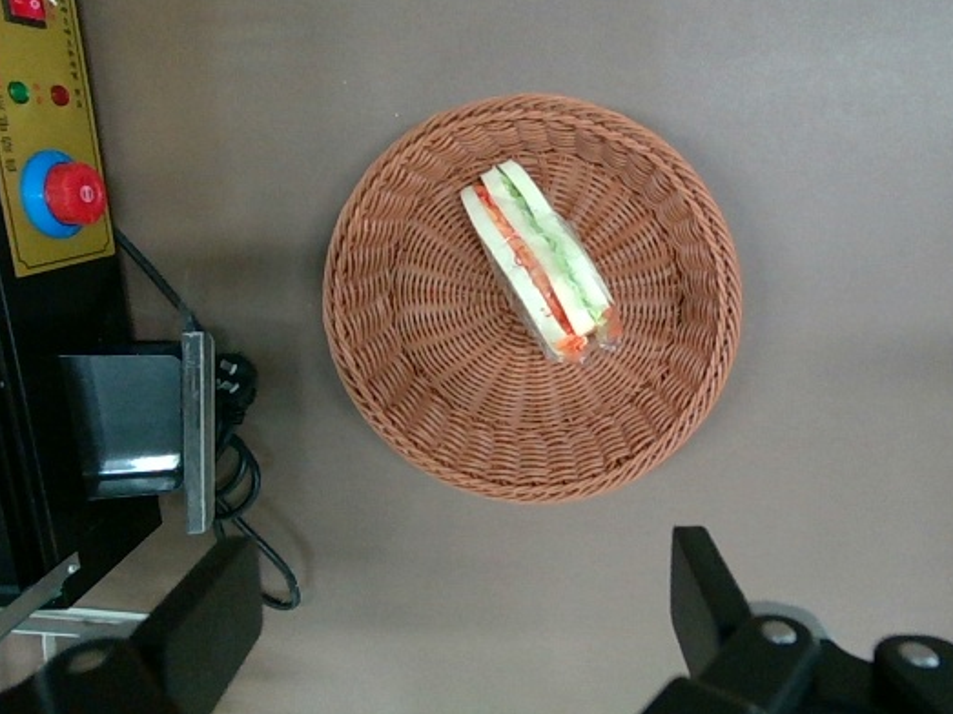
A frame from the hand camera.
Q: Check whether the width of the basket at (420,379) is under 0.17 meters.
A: No
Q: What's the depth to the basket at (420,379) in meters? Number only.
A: 0.552
